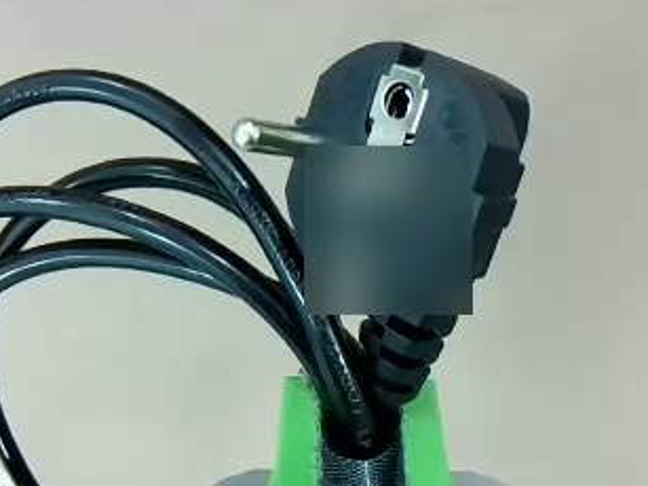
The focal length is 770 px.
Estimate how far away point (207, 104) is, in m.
0.359
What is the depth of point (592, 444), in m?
0.420
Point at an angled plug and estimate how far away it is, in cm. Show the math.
Pixel: (412, 170)
Edges: (372, 316), (386, 44)
Size in pixels = √((386 − 372)² + (316 − 44)²) = 272 px
Real size ≈ 3.9 cm
Distance = focal length × real size ÷ size in pixels = 770 × 3.9 ÷ 272 = 11.0 cm
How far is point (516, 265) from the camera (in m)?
0.384
